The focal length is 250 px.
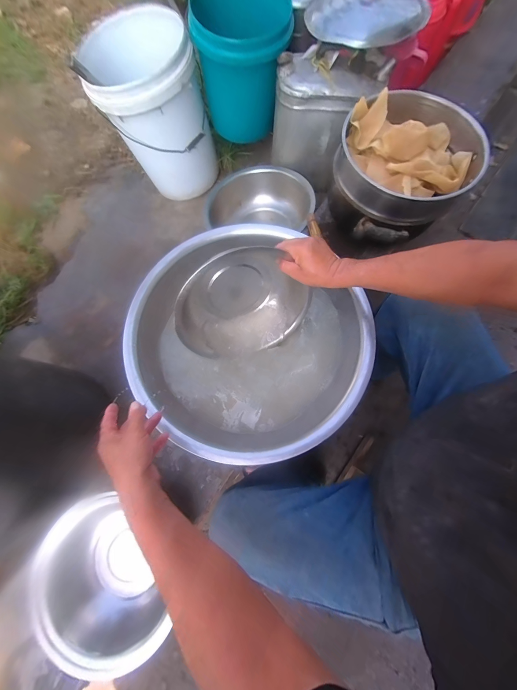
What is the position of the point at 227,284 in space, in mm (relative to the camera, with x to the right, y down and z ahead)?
(-67, -133, 550)

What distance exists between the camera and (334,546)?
0.383 m

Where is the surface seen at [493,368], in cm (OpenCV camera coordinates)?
(40.3, 4.0, 42.7)

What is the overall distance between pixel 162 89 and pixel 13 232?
0.816 meters

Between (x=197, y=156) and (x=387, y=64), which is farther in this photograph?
(x=197, y=156)

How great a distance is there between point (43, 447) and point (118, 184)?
0.989 m

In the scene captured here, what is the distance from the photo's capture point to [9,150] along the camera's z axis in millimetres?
1078

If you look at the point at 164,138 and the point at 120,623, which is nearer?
the point at 120,623

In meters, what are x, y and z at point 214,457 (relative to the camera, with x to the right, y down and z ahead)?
(-0.080, 0.205, 0.456)

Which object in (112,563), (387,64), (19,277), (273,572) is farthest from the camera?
(19,277)

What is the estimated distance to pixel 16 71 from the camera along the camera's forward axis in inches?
46.76

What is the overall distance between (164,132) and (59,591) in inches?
44.02

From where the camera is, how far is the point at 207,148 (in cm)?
84.8

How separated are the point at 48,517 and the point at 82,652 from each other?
0.271m

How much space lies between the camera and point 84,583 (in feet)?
1.633

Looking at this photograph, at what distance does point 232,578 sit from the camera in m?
0.272

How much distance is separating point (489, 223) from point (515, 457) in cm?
126.6

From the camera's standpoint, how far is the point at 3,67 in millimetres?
1192

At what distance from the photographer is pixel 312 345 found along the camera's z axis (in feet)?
1.931

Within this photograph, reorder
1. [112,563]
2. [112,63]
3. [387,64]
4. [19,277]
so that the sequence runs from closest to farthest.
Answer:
[112,563]
[387,64]
[112,63]
[19,277]

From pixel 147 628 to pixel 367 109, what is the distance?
1192 mm

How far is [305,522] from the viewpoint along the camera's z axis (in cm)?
39.4

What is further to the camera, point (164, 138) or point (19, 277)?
point (19, 277)
